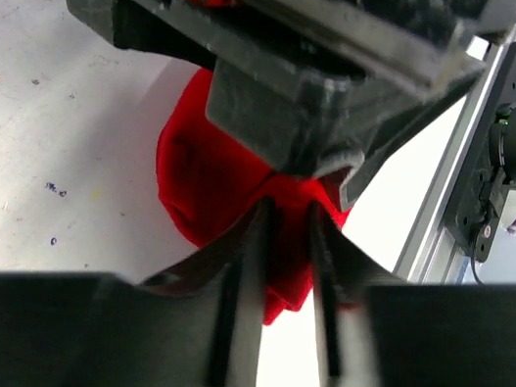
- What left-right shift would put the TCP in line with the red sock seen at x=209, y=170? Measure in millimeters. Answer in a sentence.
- That's 29 mm left.
